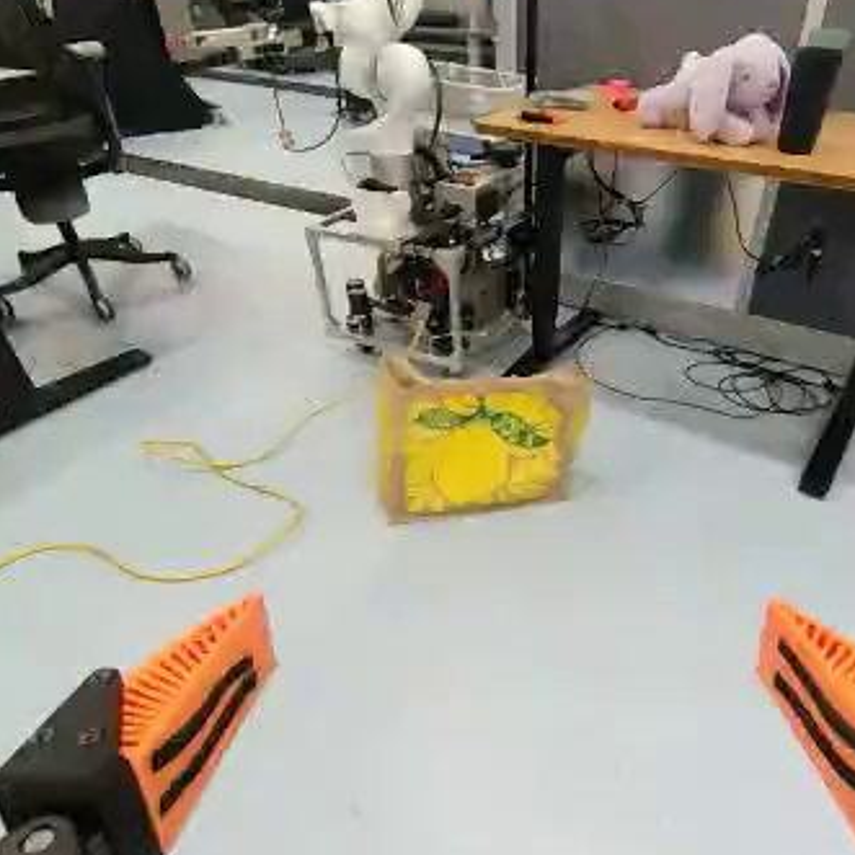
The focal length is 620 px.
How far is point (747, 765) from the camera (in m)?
0.989
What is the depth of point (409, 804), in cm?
94.2
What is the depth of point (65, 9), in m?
3.589
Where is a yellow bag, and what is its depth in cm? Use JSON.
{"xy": [484, 450], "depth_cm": 138.3}
